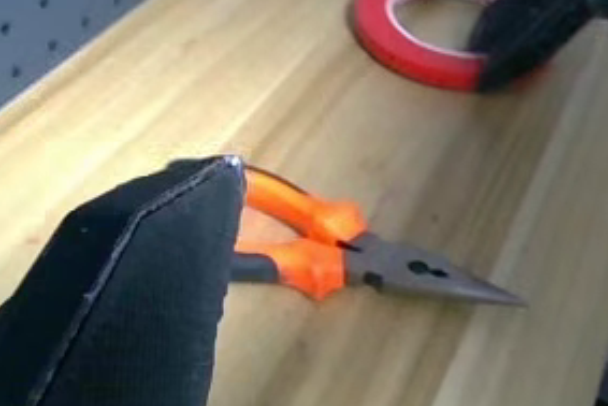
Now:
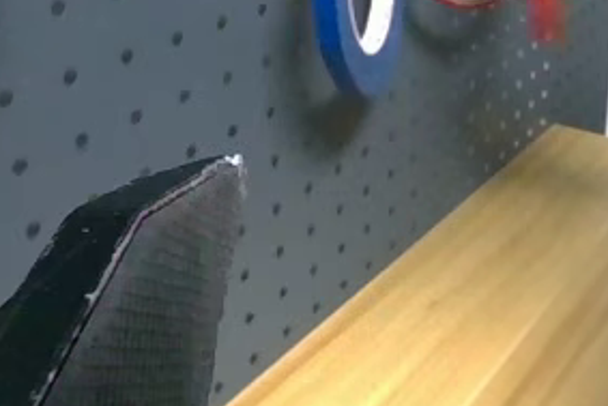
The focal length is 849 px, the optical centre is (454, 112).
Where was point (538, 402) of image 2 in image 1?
[296, 140]
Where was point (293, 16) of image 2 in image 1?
out of view
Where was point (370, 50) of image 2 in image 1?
out of view
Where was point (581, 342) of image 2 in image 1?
[347, 80]
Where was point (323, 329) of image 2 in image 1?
[63, 69]
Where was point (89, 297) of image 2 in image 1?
on the gripper
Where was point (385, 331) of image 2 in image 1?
[136, 71]
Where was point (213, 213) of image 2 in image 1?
on the gripper
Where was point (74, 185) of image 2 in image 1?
out of view
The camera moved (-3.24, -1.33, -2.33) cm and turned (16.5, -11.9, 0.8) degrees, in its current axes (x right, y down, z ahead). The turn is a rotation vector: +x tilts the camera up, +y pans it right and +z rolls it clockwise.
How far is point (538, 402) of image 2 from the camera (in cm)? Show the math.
In image 1: (296, 140)
Lens distortion: small
With the camera's turn undone = (296, 140) rotated by (-16.5, 11.9, -0.8) degrees = (474, 393)
Shift in x = 474 - 538 = -64 px
Pixels from centre = 474 - 454 = 20 px
Depth = (focal length · move right - pixels from centre · move ahead) / shift = (849 · (-3.24) - 20 · (-2.33)) / (-64) = (-2750.76 - (-46.6)) / (-64) = -2704.16 / (-64) = 42.3 cm
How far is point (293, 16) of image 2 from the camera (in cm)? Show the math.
In image 1: out of view, so can't triangulate
Estimated depth ≈ 37.6 cm
